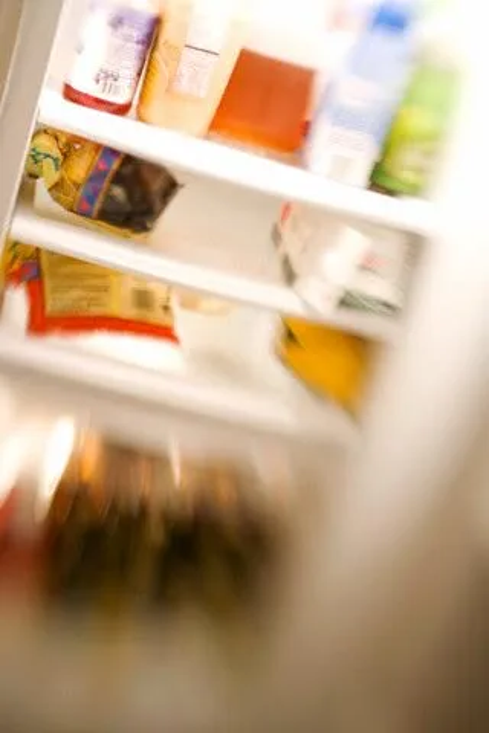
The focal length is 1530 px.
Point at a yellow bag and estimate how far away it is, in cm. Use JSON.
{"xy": [326, 359], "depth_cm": 165.3}
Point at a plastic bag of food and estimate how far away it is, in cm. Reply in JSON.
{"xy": [101, 182], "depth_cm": 153.4}
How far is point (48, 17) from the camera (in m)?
1.39
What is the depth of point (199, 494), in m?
1.63
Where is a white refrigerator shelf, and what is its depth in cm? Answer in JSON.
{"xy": [188, 271], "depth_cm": 151.8}
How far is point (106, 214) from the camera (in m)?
1.56
